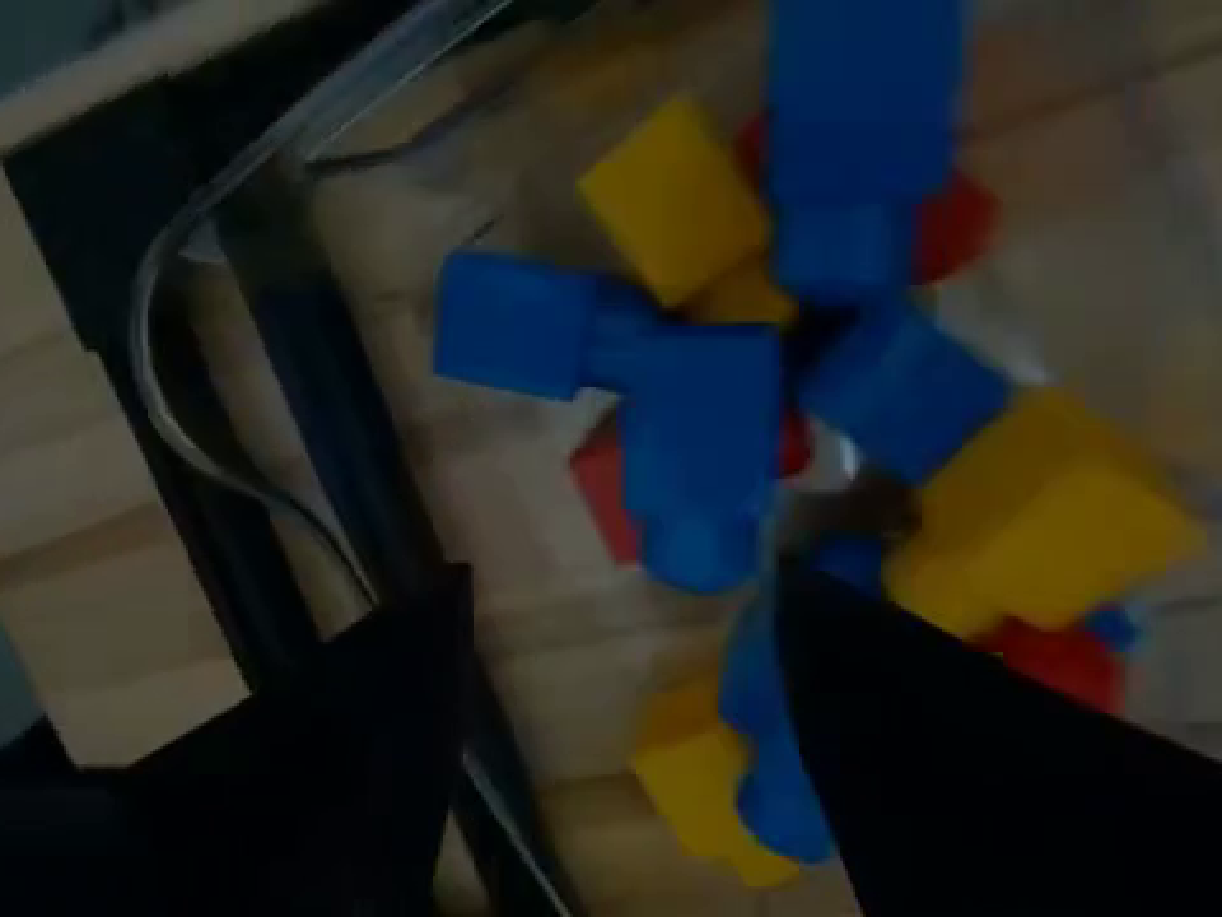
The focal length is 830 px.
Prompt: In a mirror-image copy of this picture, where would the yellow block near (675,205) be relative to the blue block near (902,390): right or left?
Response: right

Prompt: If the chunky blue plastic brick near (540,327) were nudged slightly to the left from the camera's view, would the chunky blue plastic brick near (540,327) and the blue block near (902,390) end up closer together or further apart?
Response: further apart

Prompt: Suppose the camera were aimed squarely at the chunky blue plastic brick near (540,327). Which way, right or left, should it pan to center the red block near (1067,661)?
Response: right

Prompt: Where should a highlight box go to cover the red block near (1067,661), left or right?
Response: right

